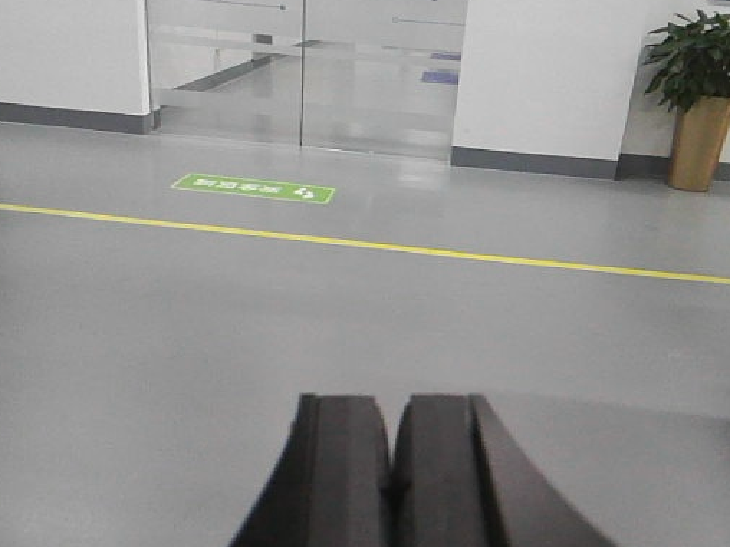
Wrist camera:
Query: Taking the surface at (729, 320) as the closer one, how much farther is the surface at (157, 234) (cm)?
Result: about 44 cm
Query: Is the surface at (249, 448) at less than 76 cm from the camera?
Result: nope
Query: quick q: the surface at (390, 516) farther from cam than the surface at (693, 217)?
Result: nope
Query: Please give distance of the surface at (249, 448) from the surface at (689, 333). Give it in cm.
Result: about 144 cm
Query: How far away from the viewer does the surface at (689, 333) sit (cm)?
Result: about 222 cm
